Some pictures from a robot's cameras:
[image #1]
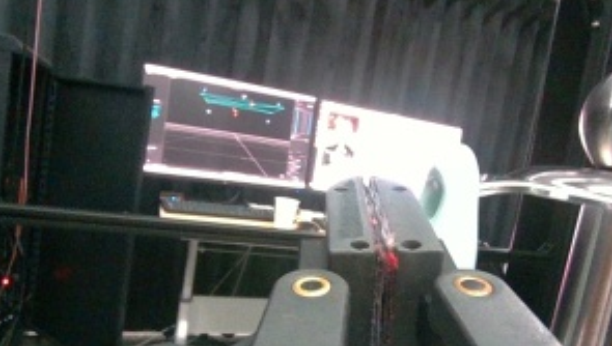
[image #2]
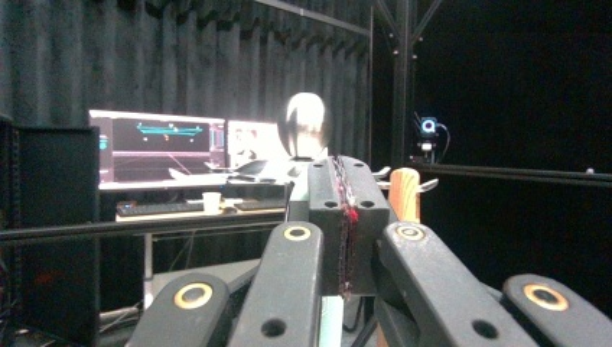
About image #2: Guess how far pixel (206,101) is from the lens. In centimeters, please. 198 centimeters.
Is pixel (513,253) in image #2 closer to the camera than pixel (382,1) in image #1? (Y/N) Y.
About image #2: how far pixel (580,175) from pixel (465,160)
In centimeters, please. 42 centimeters.
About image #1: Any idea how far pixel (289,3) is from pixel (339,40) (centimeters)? 28 centimeters.
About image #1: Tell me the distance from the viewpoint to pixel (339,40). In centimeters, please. 212 centimeters.
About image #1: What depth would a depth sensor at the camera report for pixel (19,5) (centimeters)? 171 centimeters.
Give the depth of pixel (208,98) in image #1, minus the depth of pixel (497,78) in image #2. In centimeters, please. 28 centimeters.
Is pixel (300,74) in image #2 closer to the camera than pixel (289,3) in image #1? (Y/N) N.
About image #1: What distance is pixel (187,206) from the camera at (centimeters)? 141 centimeters.
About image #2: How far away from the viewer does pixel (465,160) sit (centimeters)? 136 centimeters.
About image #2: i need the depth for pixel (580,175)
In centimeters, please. 97 centimeters.
